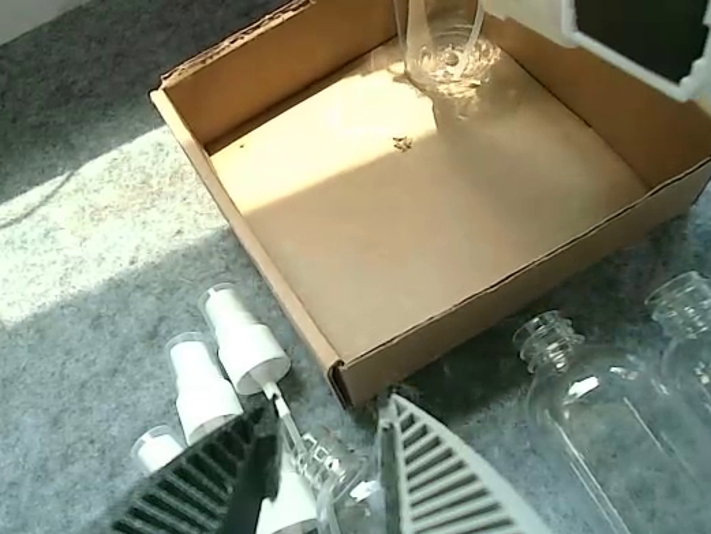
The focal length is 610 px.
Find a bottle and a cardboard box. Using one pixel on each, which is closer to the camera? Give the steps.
Bottle: pixel (636, 450), depth ~ 20.0 cm
Cardboard box: pixel (399, 224), depth ~ 25.1 cm
Comparison: 20.0 < 25.1
Answer: bottle
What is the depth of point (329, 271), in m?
0.25
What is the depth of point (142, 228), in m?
0.28
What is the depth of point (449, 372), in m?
0.22
